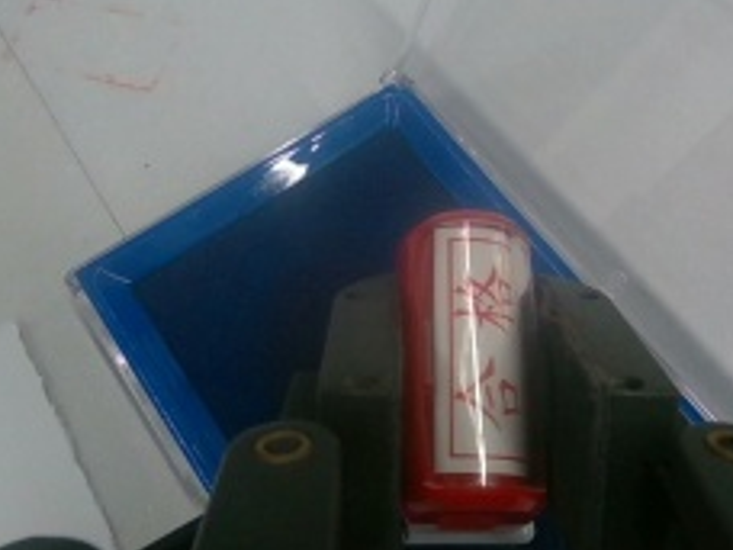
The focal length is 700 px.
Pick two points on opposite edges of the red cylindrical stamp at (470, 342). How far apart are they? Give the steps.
True size ≈ 4.2 cm
Endpoints: (467, 210), (476, 528)
Size in pixels = √((476 − 467)² + (528 − 210)²) = 318 px
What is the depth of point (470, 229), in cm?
9.6
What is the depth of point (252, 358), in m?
0.136
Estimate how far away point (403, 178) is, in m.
0.151
